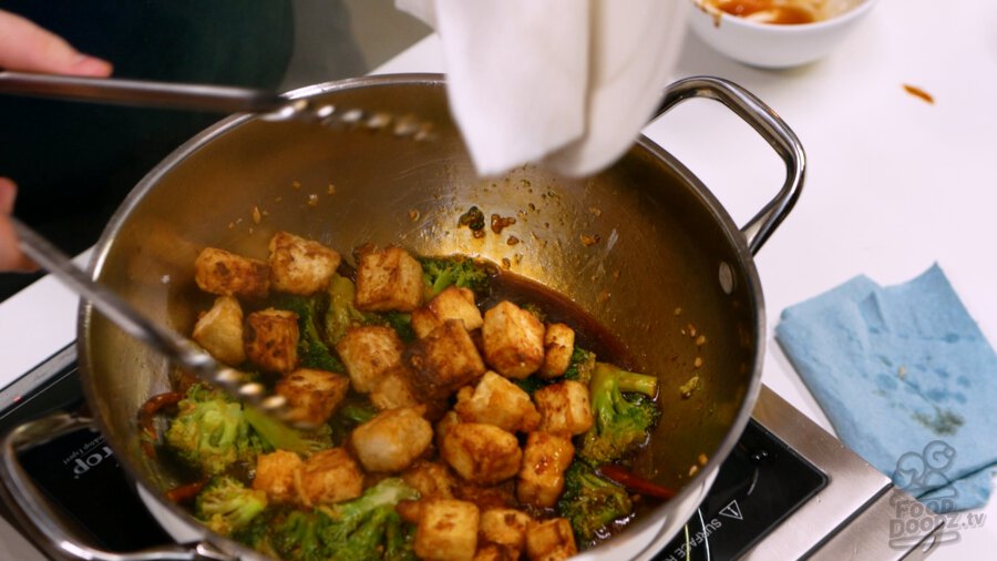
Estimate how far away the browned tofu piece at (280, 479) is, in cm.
88.1
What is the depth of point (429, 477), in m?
0.90
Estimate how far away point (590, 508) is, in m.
0.89
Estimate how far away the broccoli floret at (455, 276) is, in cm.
97.4
